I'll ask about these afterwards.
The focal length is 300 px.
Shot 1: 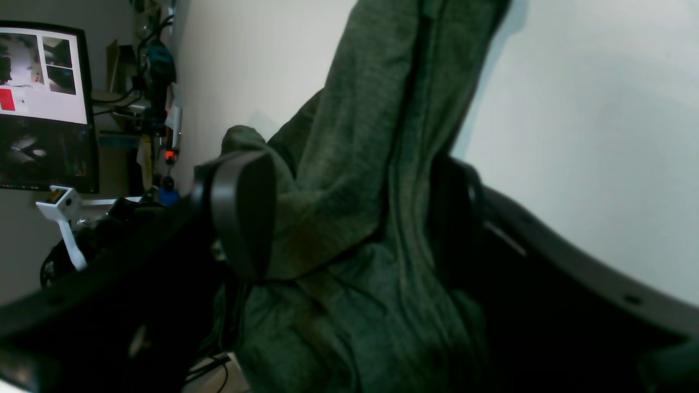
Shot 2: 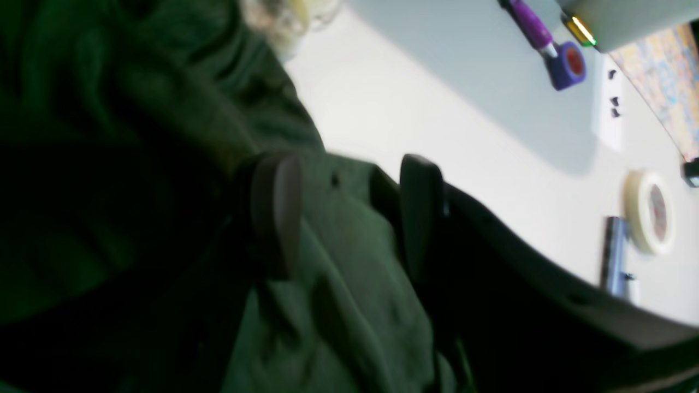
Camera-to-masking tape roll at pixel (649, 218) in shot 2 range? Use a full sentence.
The camera sees the masking tape roll at pixel (649, 218) in shot 2 at a depth of 38.1 cm.
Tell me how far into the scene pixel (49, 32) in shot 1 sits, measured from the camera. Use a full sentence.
Along the camera's viewing axis, pixel (49, 32) in shot 1 is 70.6 cm out.
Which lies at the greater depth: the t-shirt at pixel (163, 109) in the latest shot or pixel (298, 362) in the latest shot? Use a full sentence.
When the t-shirt at pixel (163, 109) in the latest shot and pixel (298, 362) in the latest shot are compared by camera distance, the farther is pixel (298, 362) in the latest shot.
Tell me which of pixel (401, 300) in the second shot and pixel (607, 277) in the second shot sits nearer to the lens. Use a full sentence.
Of pixel (401, 300) in the second shot and pixel (607, 277) in the second shot, nearest the camera position is pixel (401, 300) in the second shot.
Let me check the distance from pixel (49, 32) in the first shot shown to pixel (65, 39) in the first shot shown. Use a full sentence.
The 3D distance between pixel (49, 32) in the first shot shown and pixel (65, 39) in the first shot shown comes to 3.2 cm.
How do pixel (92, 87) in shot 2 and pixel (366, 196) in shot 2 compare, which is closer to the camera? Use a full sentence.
Comparing how far pixel (92, 87) in shot 2 and pixel (366, 196) in shot 2 are from the camera, the nearer is pixel (92, 87) in shot 2.
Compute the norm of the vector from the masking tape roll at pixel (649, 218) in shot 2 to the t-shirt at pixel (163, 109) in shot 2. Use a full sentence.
Going straight from the masking tape roll at pixel (649, 218) in shot 2 to the t-shirt at pixel (163, 109) in shot 2 covers 53.7 cm.
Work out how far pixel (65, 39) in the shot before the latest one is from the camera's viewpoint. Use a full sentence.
Looking through the camera, pixel (65, 39) in the shot before the latest one is about 71.9 cm away.
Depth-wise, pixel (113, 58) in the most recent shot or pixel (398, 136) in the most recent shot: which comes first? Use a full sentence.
Between pixel (113, 58) in the most recent shot and pixel (398, 136) in the most recent shot, the one closer to the camera is pixel (113, 58) in the most recent shot.
